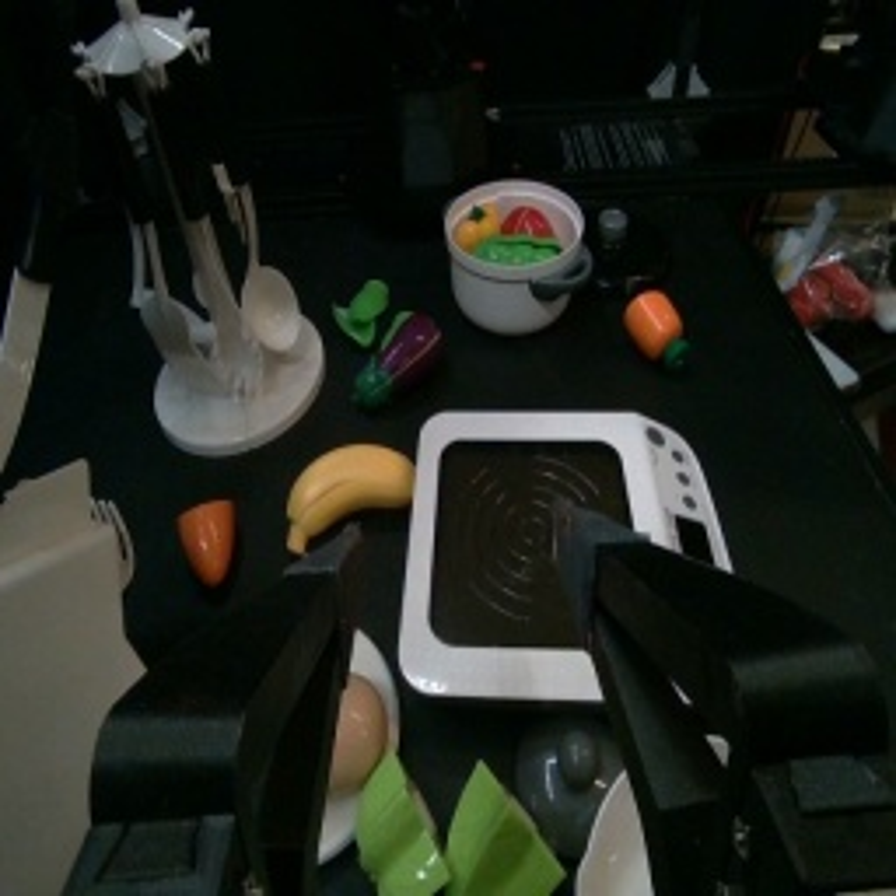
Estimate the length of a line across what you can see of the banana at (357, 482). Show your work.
True size: about 8.0 cm
Edges: (289, 515), (409, 459)
Size in the image = sqrt((409 - 289)^2 + (515 - 459)^2) = 132 px
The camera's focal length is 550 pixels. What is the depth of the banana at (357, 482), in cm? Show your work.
Distance = focal length * true size / size in the image = 550 * 8.0 / 132 = 33.3 cm
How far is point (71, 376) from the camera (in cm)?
46.8
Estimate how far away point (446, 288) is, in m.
0.500
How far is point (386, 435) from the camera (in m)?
0.404
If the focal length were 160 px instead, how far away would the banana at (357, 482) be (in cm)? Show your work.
Distance = focal length * true size / size in the image = 160 * 8.0 / 132 = 9.7 cm
